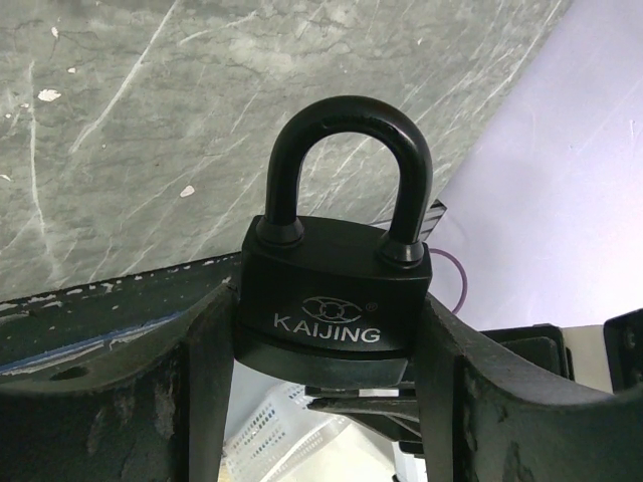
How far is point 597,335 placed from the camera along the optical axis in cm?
21.5

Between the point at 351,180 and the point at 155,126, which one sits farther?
the point at 351,180

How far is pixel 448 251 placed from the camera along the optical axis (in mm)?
702

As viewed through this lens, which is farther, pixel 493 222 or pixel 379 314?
pixel 493 222

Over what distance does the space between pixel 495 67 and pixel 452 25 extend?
137mm

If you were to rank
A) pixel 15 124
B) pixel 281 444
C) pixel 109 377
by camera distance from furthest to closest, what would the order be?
pixel 281 444, pixel 15 124, pixel 109 377

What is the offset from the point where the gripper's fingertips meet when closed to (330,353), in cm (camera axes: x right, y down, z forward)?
(0.0, 1.4, -2.3)

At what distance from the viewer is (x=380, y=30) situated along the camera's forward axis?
1.013 ft

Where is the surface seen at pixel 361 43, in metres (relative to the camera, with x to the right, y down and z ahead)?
(0.028, -0.140, 0.305)

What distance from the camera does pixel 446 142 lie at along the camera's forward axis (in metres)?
0.520

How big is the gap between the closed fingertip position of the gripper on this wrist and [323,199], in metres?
0.279

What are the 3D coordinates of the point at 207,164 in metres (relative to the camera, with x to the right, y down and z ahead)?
(-0.075, -0.051, 0.292)

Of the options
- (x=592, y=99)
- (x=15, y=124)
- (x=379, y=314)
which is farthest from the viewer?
(x=592, y=99)

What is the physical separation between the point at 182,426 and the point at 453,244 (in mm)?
654

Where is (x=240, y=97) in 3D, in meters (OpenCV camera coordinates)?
(-0.049, -0.088, 0.271)

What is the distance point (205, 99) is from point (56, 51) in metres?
0.080

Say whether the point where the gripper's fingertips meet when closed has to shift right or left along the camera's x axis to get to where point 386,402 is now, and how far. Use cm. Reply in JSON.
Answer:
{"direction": "right", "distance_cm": 2.9}

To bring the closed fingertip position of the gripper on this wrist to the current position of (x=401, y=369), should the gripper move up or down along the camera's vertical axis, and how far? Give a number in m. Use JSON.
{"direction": "down", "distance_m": 0.021}

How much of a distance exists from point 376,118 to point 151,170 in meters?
0.202

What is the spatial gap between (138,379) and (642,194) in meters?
0.615

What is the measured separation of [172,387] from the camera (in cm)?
8.3

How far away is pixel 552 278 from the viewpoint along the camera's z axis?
0.596 metres

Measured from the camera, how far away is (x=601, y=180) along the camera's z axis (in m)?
0.536

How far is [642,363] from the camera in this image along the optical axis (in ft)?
0.608

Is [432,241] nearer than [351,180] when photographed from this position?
No

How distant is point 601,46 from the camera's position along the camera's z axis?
20.27 inches

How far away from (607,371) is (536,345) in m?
0.038
